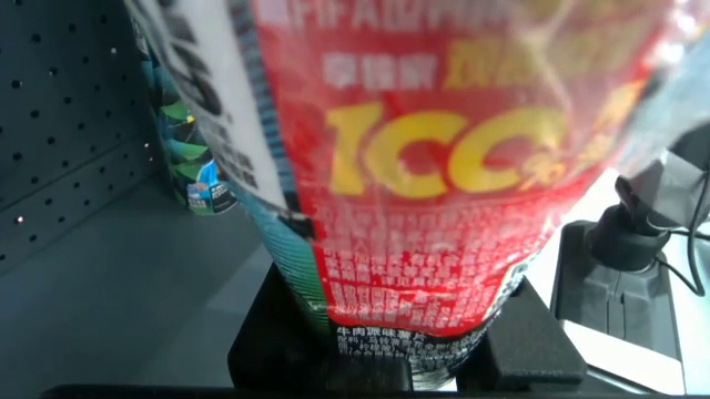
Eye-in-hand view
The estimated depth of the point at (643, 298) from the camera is 479mm.
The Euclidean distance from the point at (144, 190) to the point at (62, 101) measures 123mm.
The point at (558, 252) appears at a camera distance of 538mm.
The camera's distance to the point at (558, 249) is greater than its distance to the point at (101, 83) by 240mm.
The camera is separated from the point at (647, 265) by 500mm.
